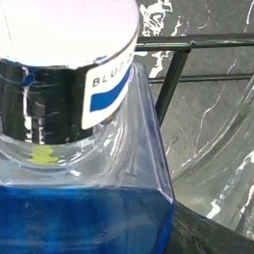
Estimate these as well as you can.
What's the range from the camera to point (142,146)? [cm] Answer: 10.3 cm
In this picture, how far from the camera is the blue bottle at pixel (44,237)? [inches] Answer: 3.9 in
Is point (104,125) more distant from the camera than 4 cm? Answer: Yes
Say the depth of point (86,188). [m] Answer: 0.094 m
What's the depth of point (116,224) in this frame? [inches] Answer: 4.0 in
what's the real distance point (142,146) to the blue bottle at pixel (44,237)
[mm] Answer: 32 mm
